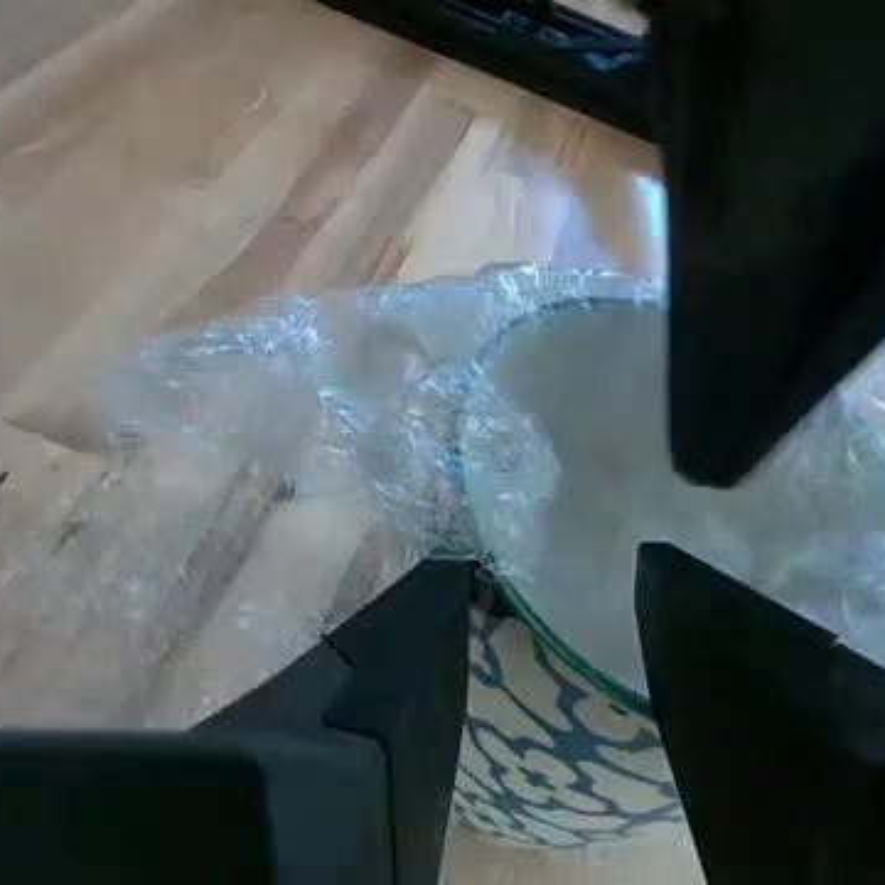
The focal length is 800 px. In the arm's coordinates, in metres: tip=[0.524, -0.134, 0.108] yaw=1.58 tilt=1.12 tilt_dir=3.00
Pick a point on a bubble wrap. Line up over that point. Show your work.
Bubble wrap: pixel (220, 468)
Going straight down, the gripper lands at: (548, 600)
Error right in the picture ≈ -0.059 m
Error up in the picture ≈ 0.089 m
Picture right, in the arm's axes = (cos(yaw), sin(yaw)) = (cos(1.58), sin(1.58)) = (-0.009, 1.000)
Picture up, in the arm's axes = (-sin(yaw), cos(yaw)) = (-1.000, -0.009)
Move = error right × picture right + error up × picture up = -0.059 × (-0.009, 1.000) + 0.089 × (-1.000, -0.009) = (-0.088, -0.060) m
New position = tip + move = (0.524, -0.134) + (-0.088, -0.060) = (0.436, -0.194) m
Distance to move = √((-0.088)² + (-0.060)²) = 0.107 m
Lined up before the move (within 0.02 m)? 0.107 ≥ 0.02, so no
